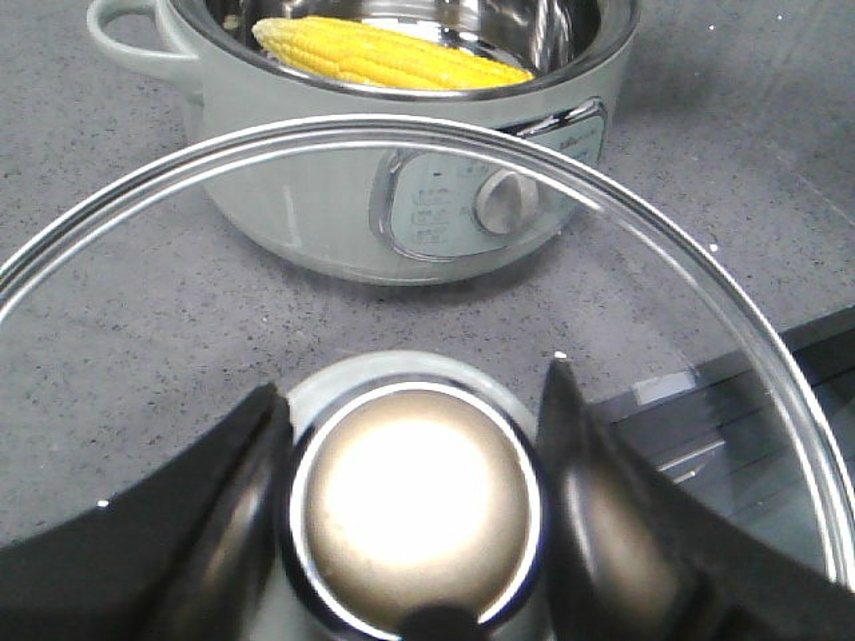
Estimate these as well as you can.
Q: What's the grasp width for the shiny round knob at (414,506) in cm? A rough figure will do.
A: About 4 centimetres
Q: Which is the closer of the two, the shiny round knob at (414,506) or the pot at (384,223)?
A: The shiny round knob
